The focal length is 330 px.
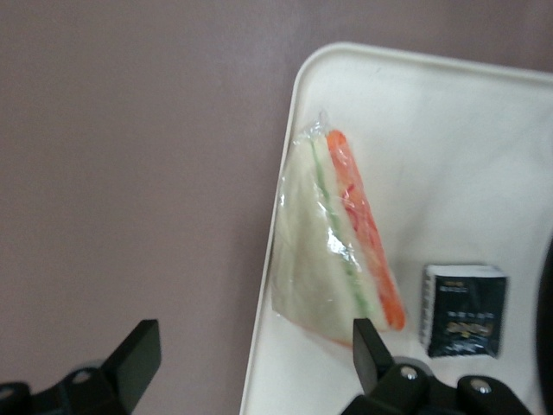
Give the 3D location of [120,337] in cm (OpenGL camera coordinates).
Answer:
(-15.4, -12.5, -31.9)

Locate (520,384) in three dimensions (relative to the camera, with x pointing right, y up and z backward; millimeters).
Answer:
(204, -150, -281)

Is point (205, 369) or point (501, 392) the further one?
point (205, 369)

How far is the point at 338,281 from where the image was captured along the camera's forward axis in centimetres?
24.0

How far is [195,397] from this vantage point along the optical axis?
32.4 cm

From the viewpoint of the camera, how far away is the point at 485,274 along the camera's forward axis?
0.802 feet

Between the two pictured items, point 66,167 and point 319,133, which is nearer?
point 319,133

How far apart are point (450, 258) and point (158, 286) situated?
25.1cm

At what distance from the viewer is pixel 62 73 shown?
266 mm

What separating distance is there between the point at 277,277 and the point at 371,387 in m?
0.168

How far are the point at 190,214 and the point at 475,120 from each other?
0.760 feet

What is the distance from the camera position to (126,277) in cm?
30.3

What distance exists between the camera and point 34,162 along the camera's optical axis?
28.7 centimetres

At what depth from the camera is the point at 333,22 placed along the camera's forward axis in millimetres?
236

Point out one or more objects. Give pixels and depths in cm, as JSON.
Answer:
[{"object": "sandwich", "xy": [333, 233], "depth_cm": 23.8}, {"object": "cream tray", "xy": [449, 130], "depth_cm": 24.2}]

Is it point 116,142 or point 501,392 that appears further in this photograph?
point 116,142

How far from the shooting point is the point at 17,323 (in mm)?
328

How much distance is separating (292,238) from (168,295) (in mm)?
132
